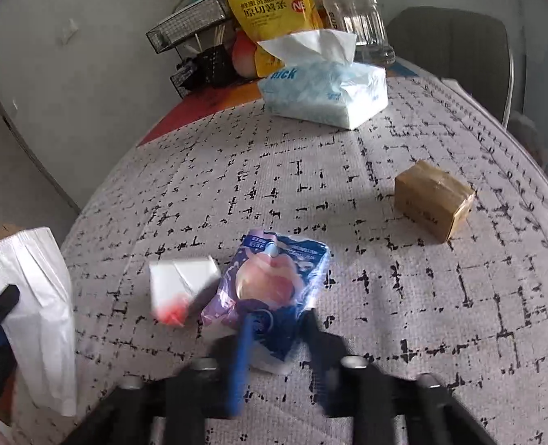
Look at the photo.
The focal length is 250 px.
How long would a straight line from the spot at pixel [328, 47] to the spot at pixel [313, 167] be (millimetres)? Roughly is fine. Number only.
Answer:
150
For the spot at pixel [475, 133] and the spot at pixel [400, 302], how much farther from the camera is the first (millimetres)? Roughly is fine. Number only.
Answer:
77
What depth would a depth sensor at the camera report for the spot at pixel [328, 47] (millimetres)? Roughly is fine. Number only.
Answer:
224
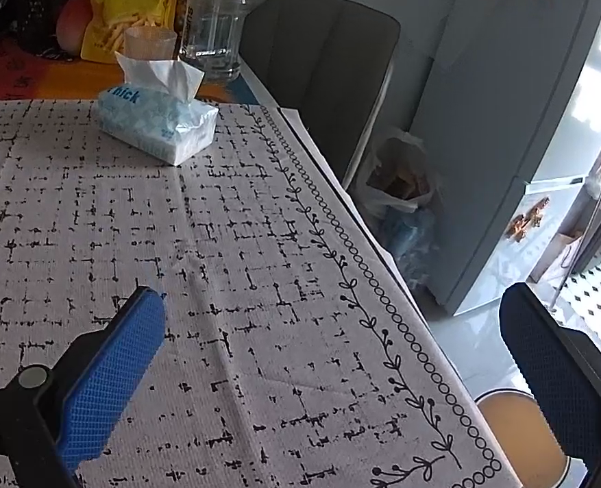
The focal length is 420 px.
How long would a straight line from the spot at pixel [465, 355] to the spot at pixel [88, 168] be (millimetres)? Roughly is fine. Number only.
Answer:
1260
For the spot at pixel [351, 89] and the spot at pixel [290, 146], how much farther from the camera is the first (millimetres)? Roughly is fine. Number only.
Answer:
297
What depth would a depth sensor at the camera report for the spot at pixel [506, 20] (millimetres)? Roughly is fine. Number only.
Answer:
986
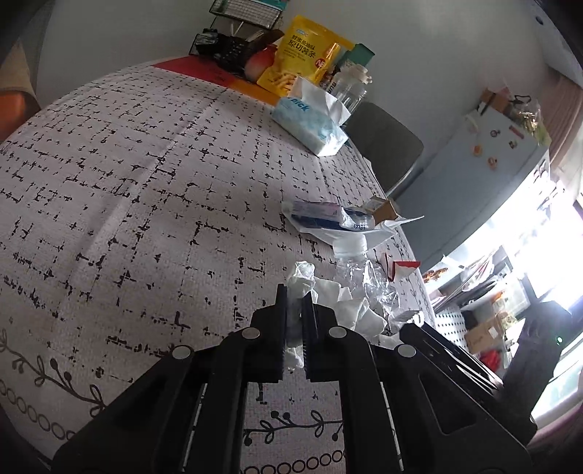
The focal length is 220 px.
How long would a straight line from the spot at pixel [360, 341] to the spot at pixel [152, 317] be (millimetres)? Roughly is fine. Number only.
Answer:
119
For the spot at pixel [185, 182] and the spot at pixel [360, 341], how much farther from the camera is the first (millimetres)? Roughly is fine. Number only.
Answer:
124
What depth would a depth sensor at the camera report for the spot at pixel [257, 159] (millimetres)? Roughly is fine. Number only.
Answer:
286
